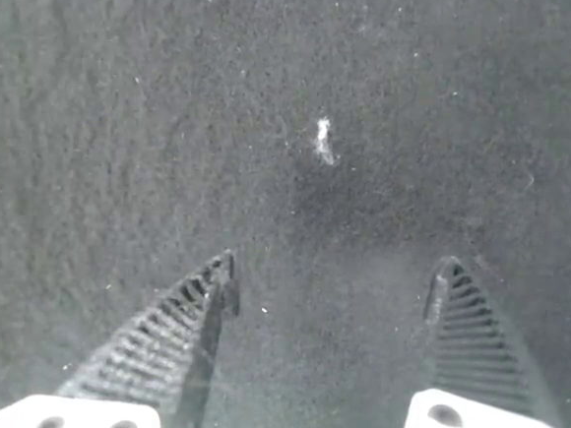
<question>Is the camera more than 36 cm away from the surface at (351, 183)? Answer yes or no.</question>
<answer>No</answer>
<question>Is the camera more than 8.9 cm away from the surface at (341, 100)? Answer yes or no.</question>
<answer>Yes</answer>
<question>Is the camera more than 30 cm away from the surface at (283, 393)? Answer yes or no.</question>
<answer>No</answer>
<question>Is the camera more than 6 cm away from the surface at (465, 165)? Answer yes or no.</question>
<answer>Yes</answer>
